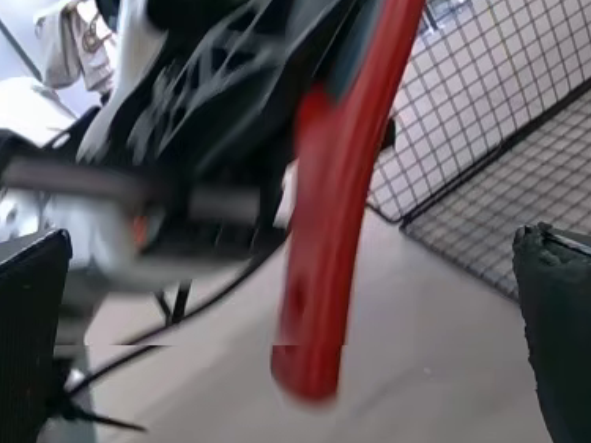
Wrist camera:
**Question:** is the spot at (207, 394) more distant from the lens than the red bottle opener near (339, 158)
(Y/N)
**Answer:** Y

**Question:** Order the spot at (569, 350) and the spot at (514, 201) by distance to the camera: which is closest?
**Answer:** the spot at (569, 350)

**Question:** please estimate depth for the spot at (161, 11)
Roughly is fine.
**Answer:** 0.20 metres

